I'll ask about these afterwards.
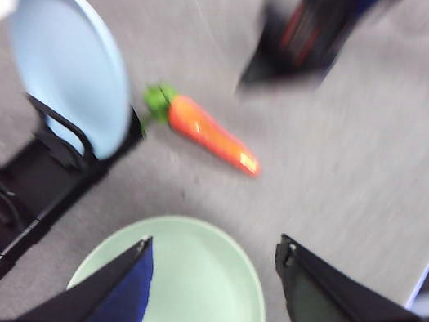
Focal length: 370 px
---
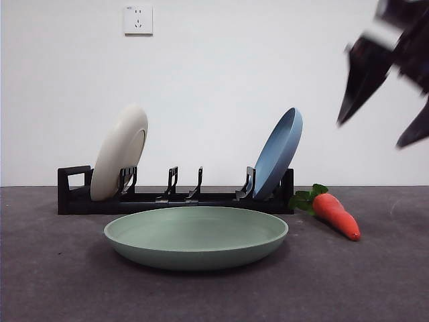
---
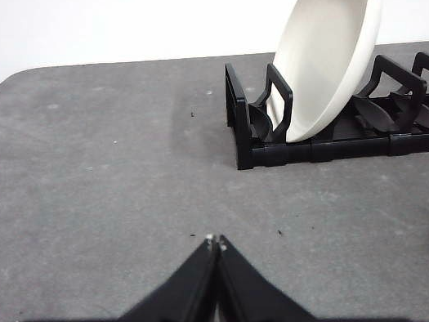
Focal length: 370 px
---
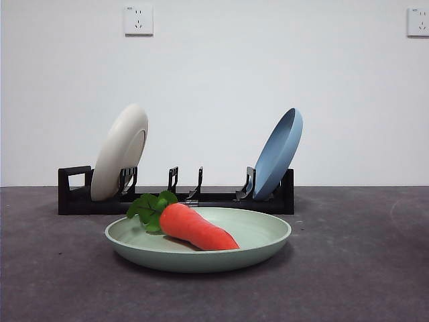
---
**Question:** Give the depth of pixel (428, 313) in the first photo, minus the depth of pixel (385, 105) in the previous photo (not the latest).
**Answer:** 509 mm

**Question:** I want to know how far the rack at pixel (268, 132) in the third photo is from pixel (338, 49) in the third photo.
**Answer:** 110 mm

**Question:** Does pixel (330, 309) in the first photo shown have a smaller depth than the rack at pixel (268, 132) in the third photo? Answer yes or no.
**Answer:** yes

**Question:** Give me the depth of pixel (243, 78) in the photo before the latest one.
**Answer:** 632 mm

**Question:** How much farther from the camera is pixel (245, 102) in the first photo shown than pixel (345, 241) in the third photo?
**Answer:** 213 mm

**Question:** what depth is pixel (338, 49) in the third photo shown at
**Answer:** 389 mm

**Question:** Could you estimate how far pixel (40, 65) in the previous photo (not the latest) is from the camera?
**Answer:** 736 mm

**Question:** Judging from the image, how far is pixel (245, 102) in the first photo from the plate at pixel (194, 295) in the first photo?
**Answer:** 261 mm

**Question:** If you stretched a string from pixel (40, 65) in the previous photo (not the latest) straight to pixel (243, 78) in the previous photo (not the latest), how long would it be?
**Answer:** 404 mm

